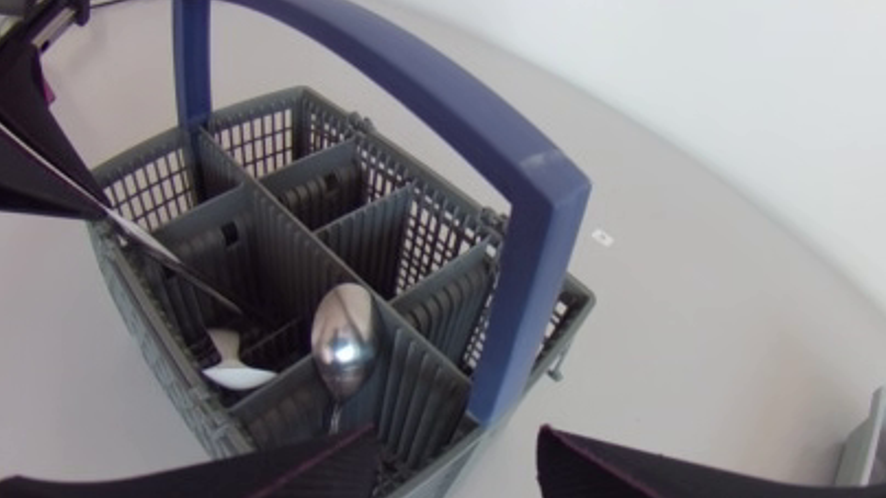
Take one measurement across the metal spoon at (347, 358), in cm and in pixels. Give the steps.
Actual span ~ 2.2 cm
Edge pixels: (314, 358), (373, 358)
Apparent span = 373 - 314 = 59 px
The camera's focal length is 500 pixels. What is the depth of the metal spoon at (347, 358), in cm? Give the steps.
Distance from the camera = focal length * actual span / apparent span = 500 * 2.2 / 59 = 18.6 cm
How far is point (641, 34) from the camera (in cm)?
54.7
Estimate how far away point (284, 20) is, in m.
0.129
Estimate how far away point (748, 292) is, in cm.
43.8
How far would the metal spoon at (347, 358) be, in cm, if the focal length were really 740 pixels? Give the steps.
Distance from the camera = focal length * actual span / apparent span = 740 * 2.2 / 59 = 27.6 cm
